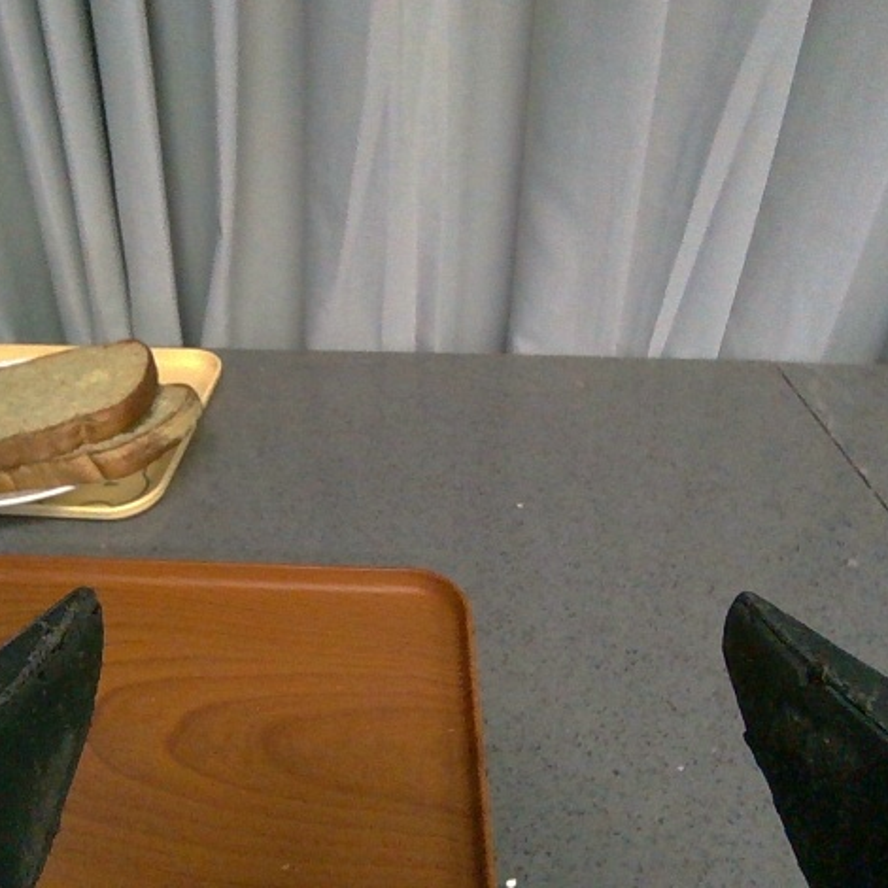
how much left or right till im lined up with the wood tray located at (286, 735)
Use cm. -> 4.0 centimeters to the left, more or less.
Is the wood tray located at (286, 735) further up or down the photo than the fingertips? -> The wood tray located at (286, 735) is further down in the photo.
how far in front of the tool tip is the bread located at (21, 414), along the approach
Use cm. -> Close to 34.7 centimeters.
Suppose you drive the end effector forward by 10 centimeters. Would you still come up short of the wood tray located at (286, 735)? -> yes
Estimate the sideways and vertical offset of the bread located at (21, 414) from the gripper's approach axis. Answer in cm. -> It's 22.0 centimeters to the left and 15.4 centimeters down.
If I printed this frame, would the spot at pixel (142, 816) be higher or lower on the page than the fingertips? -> The spot at pixel (142, 816) is lower in the frame.
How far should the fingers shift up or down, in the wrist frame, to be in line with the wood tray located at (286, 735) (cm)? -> 22.9 centimeters down relative to the gripper axis.
